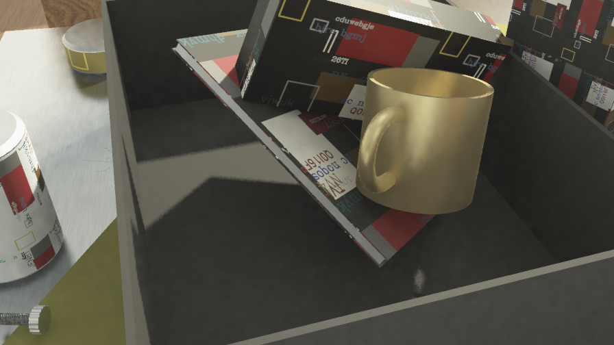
The spot at pixel (x=220, y=113) sits 0.61 metres from the camera.
When the spot at pixel (x=379, y=331) and the box @ (x=355, y=44) are compared by camera distance, the farther is the box @ (x=355, y=44).
The estimated depth of the mug @ (x=422, y=138) from the camera is 0.36 metres.
Looking through the camera, the bolt @ (x=32, y=320) is about 0.39 metres away.
The image puts the spot at pixel (x=462, y=231) at a depth of 0.47 metres.
A string stretched from the mug @ (x=422, y=138) to the box @ (x=355, y=44) would measure 0.09 metres.
In this image, the depth of the spot at pixel (x=483, y=168) is roughly 0.53 metres.
